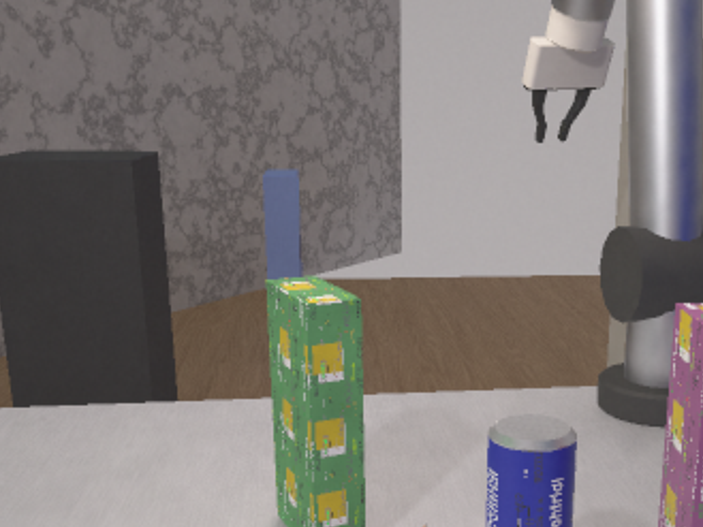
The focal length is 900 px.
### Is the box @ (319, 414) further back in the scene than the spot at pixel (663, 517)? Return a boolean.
True

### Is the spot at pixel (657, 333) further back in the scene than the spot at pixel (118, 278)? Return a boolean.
False

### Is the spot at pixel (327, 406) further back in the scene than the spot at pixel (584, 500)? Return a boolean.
False

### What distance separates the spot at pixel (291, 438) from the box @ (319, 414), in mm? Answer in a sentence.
The actual distance between the spot at pixel (291, 438) and the box @ (319, 414) is close to 54 mm.

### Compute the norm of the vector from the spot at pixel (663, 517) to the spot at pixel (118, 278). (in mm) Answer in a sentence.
The spot at pixel (663, 517) and the spot at pixel (118, 278) are 1900 mm apart.

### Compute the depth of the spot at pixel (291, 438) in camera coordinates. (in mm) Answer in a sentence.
The distance from the camera to the spot at pixel (291, 438) is 657 mm.

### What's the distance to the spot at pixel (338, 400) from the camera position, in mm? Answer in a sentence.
From the lens, the spot at pixel (338, 400) is about 618 mm away.

